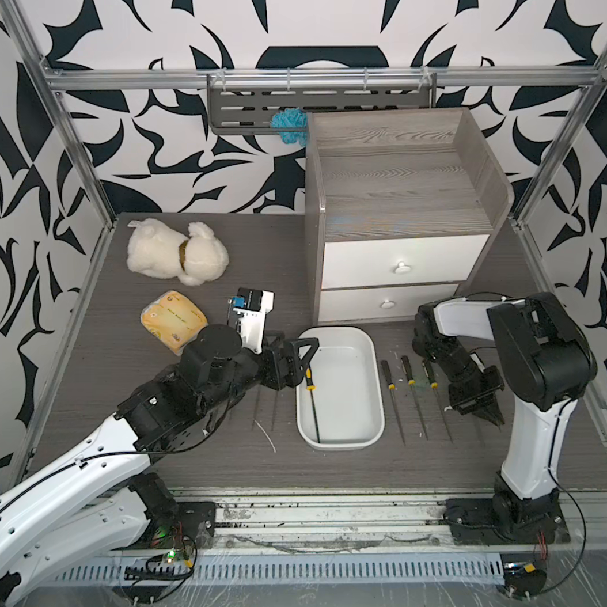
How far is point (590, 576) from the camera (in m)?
0.71
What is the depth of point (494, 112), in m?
1.04
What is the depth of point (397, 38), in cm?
89.9
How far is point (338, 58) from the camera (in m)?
0.94
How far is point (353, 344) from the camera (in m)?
0.94
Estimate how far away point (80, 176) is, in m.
1.11
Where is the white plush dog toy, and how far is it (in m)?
(155, 250), 0.999 m
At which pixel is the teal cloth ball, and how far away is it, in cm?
(292, 124), 92.1 cm
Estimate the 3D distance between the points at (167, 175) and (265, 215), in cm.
28.7
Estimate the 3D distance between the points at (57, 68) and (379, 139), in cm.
69.5
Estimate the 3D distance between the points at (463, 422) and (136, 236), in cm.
81.1
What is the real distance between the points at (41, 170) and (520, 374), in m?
0.99
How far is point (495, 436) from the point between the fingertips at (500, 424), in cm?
4.0
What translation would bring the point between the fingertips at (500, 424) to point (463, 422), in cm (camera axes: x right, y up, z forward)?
-5.7, -1.1, 3.8
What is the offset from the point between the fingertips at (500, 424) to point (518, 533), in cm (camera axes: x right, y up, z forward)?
-3.9, -11.9, -14.4
